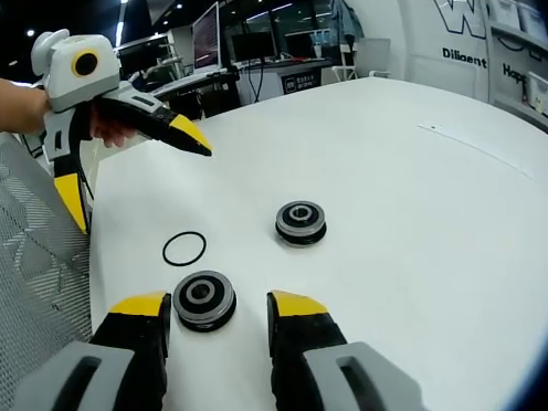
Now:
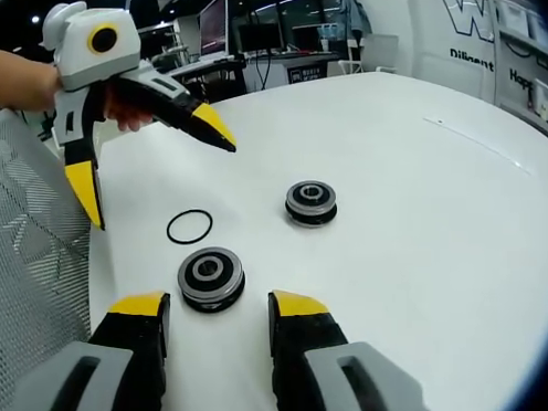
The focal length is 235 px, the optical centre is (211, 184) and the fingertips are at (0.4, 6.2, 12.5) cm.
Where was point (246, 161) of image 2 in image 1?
[236, 177]
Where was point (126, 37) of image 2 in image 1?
[106, 60]
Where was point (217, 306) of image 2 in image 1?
[211, 326]
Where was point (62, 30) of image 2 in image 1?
[48, 56]
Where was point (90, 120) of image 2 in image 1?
[76, 139]
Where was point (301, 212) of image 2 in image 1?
[291, 234]
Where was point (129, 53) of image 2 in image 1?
[109, 75]
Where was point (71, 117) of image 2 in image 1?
[59, 136]
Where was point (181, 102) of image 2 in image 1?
[159, 115]
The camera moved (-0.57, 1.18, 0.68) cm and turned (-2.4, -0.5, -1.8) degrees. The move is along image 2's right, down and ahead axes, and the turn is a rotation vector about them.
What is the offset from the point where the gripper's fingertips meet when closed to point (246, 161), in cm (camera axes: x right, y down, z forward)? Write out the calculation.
Same point in image 1: (236, 177)
Lens distortion: small
Corrected for the turn = (236, 177) rotated by (2.4, 0.5, 1.8) degrees = (238, 168)
Parallax in x = 238 − 246 = -8 px, too small to triangulate
Depth by eye ≈ 28.8 cm
Right of the camera = (x − centre x) × depth / focal length = (246 − 211) × 28.8 / 235 = 4.3 cm
Down from the camera = (y − centre y) × depth / focal length = (161 − 184) × 28.8 / 235 = -2.8 cm
From the fingertips = (right, down, depth) − fingertips = (4.3, -2.8, 28.8) − (0.4, 6.2, 12.5) = (3.9, -9.0, 16.3) cm
Would closing now pinch that exact spot? no
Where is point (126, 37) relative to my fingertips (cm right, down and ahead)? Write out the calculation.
Same point in image 1: (106, 60)
Lens distortion: too large to triangulate
Depth by eye ≈ 16.1 cm
Right of the camera ≈ -7.2 cm
Down from the camera ≈ -12.5 cm
From the fingertips = (right, down, depth) − fingertips = (-7.2, -12.5, 16.1) − (0.4, 6.2, 12.5) = (-7.6, -18.7, 3.6) cm
Would closing now pinch that exact spot? no
